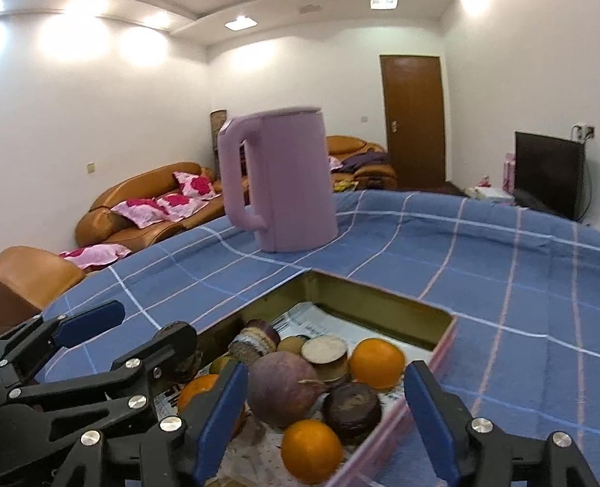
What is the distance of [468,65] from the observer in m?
2.59

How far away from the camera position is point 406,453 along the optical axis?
0.441 feet

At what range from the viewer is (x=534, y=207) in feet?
4.67

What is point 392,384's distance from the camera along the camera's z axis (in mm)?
176

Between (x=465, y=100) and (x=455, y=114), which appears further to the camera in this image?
(x=455, y=114)

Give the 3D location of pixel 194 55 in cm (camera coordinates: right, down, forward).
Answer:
(-167.2, -297.9, 372.1)

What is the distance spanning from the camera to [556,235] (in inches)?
11.14

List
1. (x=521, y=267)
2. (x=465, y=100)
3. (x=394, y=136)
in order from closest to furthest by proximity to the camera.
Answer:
(x=521, y=267) < (x=465, y=100) < (x=394, y=136)

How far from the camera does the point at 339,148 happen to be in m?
3.81

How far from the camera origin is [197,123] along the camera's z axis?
3.98m

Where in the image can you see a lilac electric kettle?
(280, 179)

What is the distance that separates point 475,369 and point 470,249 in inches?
8.29

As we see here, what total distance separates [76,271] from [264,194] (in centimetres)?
101.4

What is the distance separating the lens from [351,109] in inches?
156.22

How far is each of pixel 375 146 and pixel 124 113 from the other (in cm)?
315.6

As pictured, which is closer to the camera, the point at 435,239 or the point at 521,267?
the point at 521,267

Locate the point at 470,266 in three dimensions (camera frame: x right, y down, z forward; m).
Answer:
(0.213, 0.023, 0.328)

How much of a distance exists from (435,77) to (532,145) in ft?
9.44
